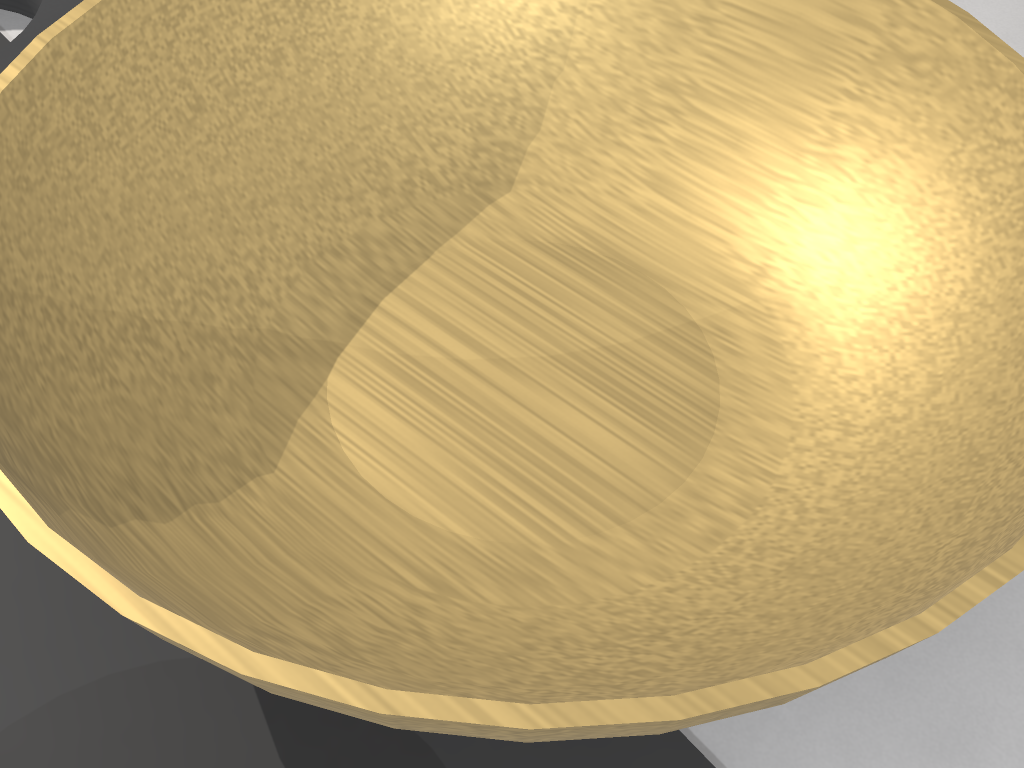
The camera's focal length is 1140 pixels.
1. Tell me: the point at x=59, y=638 or the bowl at pixel x=518, y=343, which is nearer the camera?
point at x=59, y=638
2. In this image, which is closer: the point at x=427, y=369 or the point at x=133, y=631?
point at x=133, y=631
3. Judging from the image, how far is the point at x=427, y=369 from the bowl at pixel x=518, y=343, in cm?
2.0
4. Taking the point at x=814, y=588 as the closer one, how much farther is the point at x=960, y=307, in cm?
3.0
5. Which is the more distant of the point at x=503, y=439 and the point at x=88, y=743?
point at x=503, y=439
6. Find the distance between the point at x=960, y=307 and the point at x=133, y=631. (Unit: cm)
16.2
